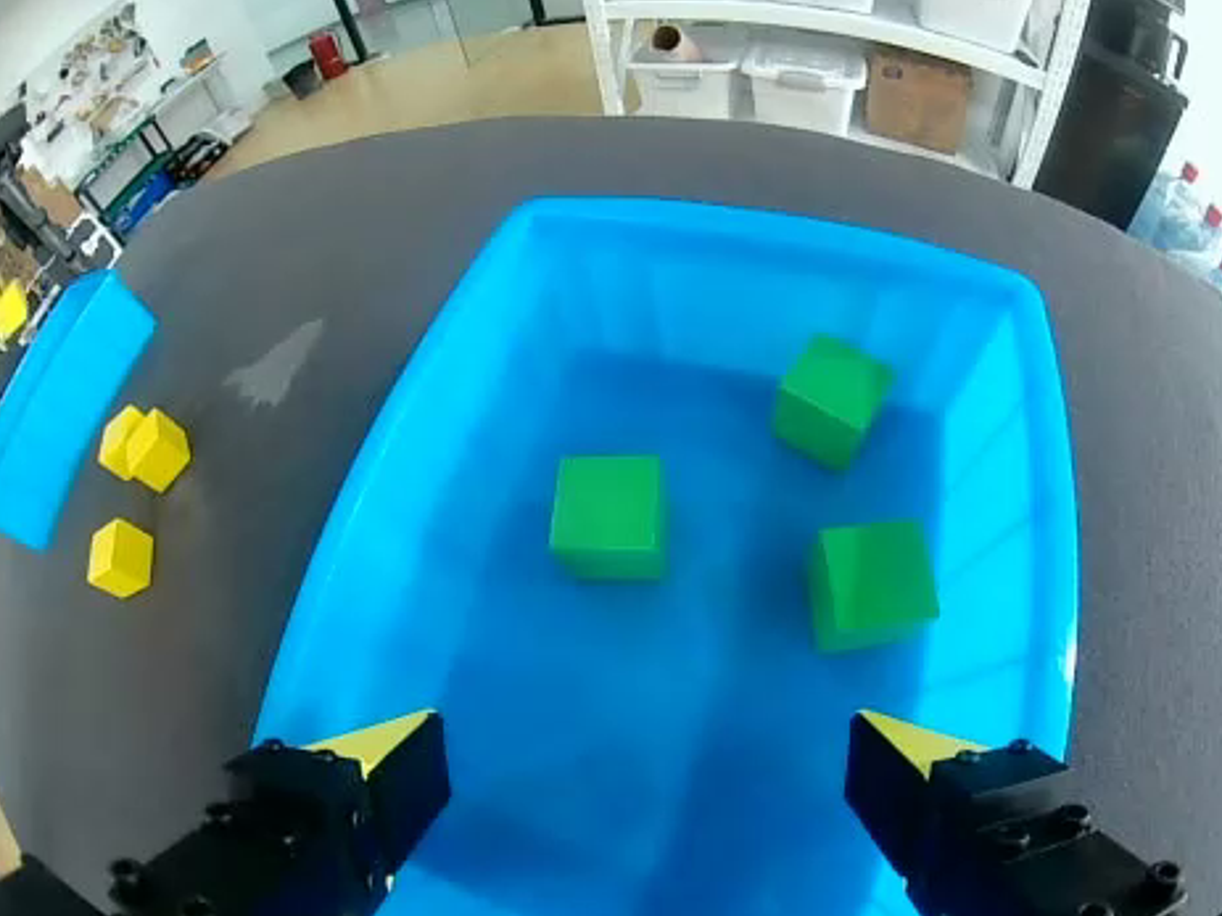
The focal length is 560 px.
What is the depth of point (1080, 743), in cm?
14.6
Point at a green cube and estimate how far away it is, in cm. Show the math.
Position in the image: (611, 505)
Edge pixels: (552, 518), (663, 518)
Span in pixels = 663 - 552 = 111 px
True span ~ 3.1 cm
Distance from the camera = focal length * true span / span in pixels = 560 * 3.1 / 111 = 15.6 cm
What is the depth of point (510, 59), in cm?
190.7
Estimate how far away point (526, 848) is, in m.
0.148
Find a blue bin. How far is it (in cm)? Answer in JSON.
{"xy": [645, 914], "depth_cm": 13.8}
